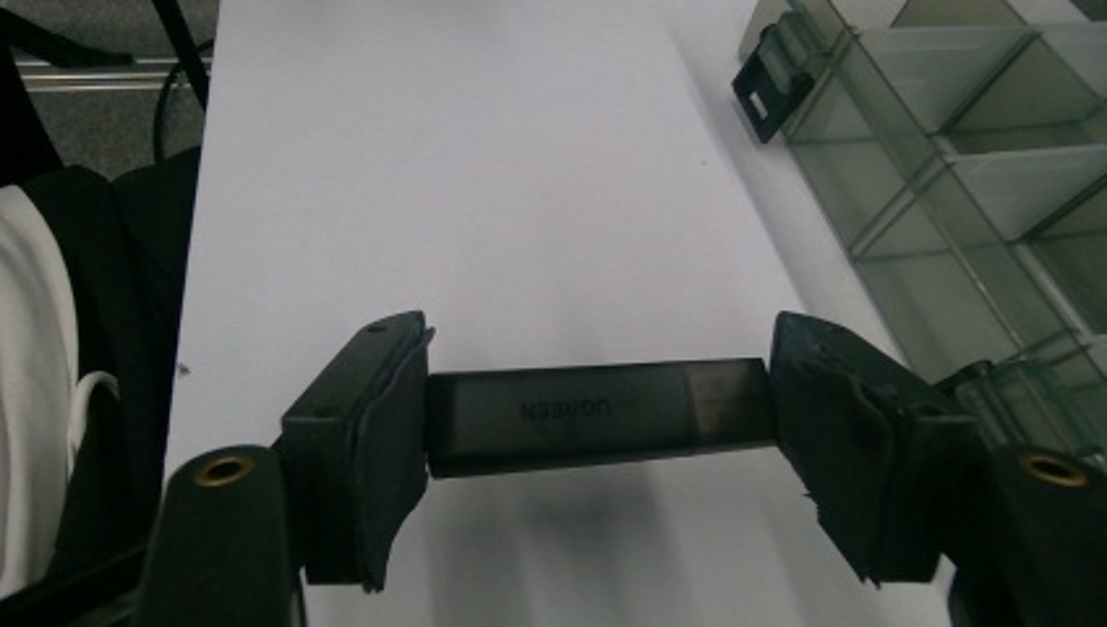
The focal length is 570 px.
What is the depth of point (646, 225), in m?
0.167
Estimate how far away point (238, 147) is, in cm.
16.3
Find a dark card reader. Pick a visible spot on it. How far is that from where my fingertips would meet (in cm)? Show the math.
Where the fingertips would meet: pixel (597, 346), depth ≈ 11.2 cm
Dark card reader: pixel (593, 416), depth ≈ 8.4 cm
Forward = object depth - fingertip depth = 8.4 - 11.2 = -2.8 cm
Right of the fingertips ≈ -0.3 cm
Down from the fingertips ≈ 0.9 cm
Total distance = √(forward² + right² + down²) = √((-2.8)² + (-0.3)² + 0.9²) = 3.0 cm
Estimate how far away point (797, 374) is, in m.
0.082
